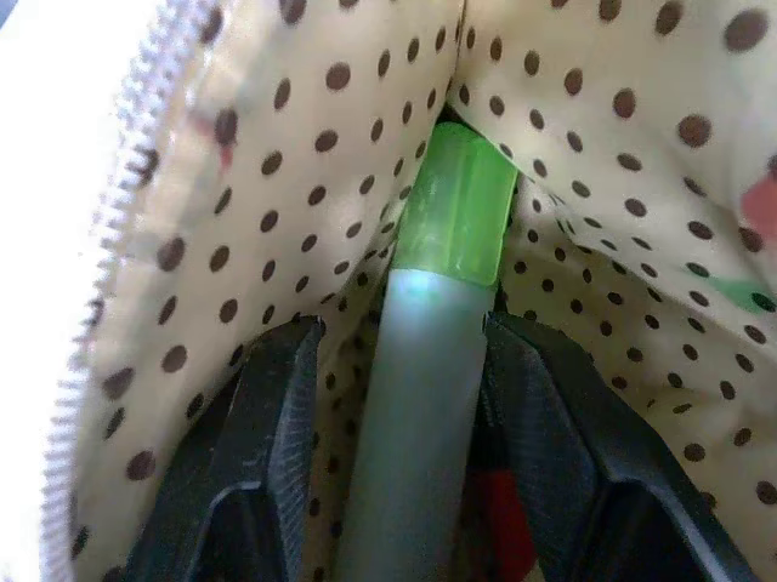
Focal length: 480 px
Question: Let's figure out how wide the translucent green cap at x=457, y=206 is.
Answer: Roughly 2.4 centimetres.

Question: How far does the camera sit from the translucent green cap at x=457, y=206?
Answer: Roughly 11.5 centimetres.

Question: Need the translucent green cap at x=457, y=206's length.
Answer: Roughly 3.4 centimetres.

